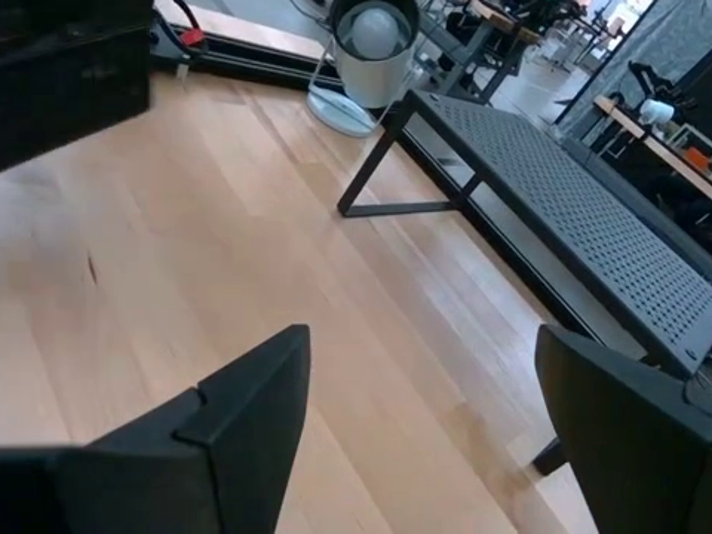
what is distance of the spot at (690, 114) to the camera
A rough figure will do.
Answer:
Roughly 289 centimeters from the viewpoint.
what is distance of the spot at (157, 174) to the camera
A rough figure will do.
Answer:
Roughly 43 centimeters from the viewpoint.
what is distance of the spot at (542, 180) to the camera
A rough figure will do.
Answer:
Roughly 43 centimeters from the viewpoint.
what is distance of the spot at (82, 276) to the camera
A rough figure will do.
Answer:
Roughly 32 centimeters from the viewpoint.
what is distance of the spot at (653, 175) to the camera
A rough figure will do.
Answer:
Roughly 281 centimeters from the viewpoint.
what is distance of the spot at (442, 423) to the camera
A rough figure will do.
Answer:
Roughly 38 centimeters from the viewpoint.
